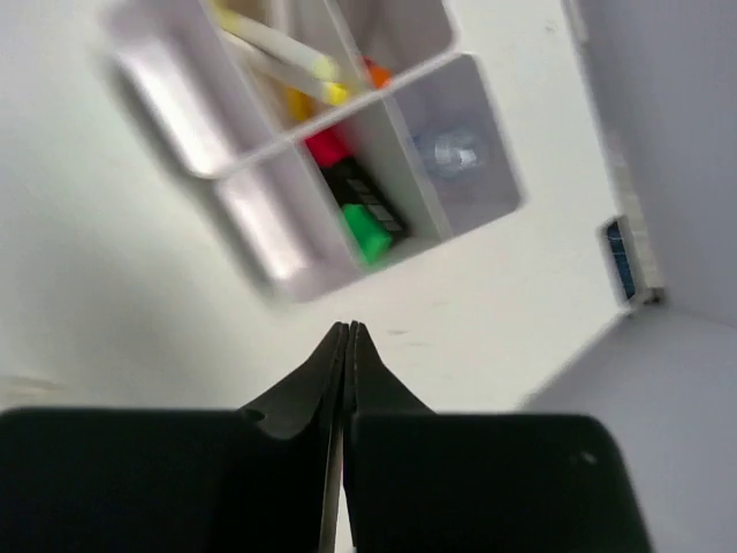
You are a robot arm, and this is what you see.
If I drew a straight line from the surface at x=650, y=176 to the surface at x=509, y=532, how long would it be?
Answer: 561 mm
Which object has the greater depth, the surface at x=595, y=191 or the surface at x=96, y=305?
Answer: The surface at x=595, y=191
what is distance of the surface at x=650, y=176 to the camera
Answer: 486 mm
